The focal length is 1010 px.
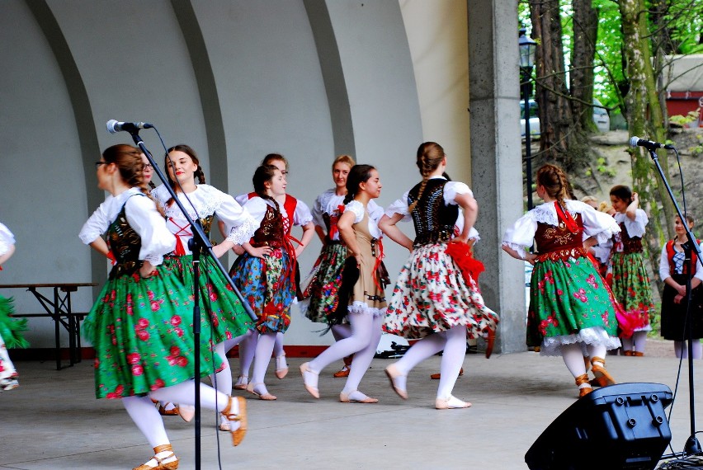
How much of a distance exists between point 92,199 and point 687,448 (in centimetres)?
683

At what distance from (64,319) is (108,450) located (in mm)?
5490

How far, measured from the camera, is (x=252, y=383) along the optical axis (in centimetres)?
684

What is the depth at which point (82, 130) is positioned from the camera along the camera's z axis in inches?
380

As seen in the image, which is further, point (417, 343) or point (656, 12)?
point (656, 12)

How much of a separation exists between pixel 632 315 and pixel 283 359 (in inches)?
149

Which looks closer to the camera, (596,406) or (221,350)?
(596,406)

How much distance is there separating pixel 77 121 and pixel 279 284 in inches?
146

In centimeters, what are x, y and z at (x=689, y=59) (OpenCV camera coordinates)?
(845, -438, 2534)

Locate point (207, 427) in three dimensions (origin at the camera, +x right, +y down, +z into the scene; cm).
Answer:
(-80, 107, 566)

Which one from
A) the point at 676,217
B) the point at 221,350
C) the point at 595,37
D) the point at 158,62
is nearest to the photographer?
the point at 221,350

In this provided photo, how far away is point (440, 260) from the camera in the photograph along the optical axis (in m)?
6.22

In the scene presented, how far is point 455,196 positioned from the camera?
614 centimetres

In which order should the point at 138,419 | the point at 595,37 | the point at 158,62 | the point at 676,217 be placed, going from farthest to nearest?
the point at 595,37 > the point at 676,217 > the point at 158,62 > the point at 138,419

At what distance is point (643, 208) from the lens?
13680mm

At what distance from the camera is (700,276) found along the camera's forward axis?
30.8ft

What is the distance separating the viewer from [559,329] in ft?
21.2

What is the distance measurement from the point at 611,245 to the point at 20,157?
575cm

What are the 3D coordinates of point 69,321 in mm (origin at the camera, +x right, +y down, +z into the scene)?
(-2575, 796, 9266)

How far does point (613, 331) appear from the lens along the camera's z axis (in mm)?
6504

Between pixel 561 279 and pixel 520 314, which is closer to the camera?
pixel 561 279

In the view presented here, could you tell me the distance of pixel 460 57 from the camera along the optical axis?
9.87 metres

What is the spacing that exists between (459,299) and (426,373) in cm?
223
